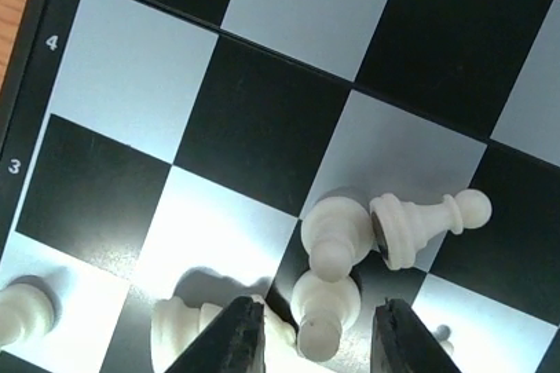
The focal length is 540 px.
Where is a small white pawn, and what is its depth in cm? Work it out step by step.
Position in the image: (324, 307)
Edges: (292, 313), (353, 322)
Size in the image = √((353 − 292)² + (322 − 313)²) = 62 px
Real size ≈ 1.4 cm
Depth = focal length × real size ÷ size in the image = 540 × 1.4 ÷ 62 = 12.2 cm
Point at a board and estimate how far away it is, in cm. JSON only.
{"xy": [291, 4], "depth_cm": 11.6}
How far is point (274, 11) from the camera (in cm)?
11.7
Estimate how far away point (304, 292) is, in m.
0.119
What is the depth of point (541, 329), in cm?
12.0
